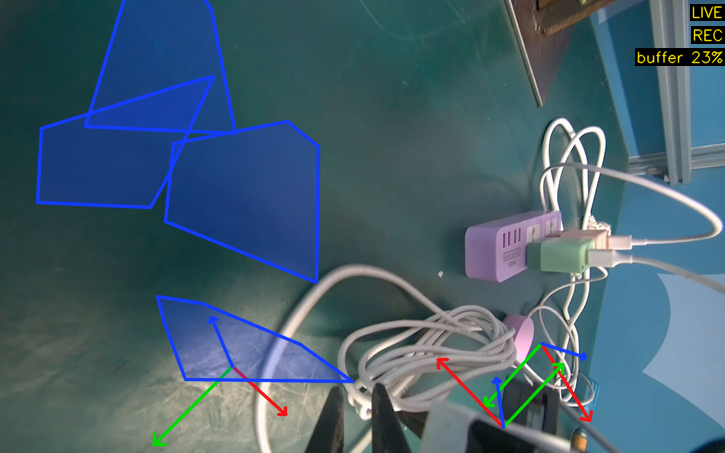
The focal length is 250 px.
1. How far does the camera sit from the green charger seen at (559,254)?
23.6 cm.
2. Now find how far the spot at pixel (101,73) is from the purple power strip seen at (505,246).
27.8 cm.
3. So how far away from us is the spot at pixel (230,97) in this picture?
12.3 cm.
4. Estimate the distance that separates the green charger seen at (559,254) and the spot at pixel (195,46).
30.2 cm.
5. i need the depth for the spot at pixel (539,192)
33.4 cm.
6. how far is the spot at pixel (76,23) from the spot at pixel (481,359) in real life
27.5 cm.
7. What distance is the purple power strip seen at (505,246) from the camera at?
23.3 cm.
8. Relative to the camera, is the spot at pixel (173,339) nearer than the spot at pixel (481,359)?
Yep.
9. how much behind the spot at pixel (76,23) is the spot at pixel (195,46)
2.0 cm.
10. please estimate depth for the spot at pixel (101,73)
9.8 cm.
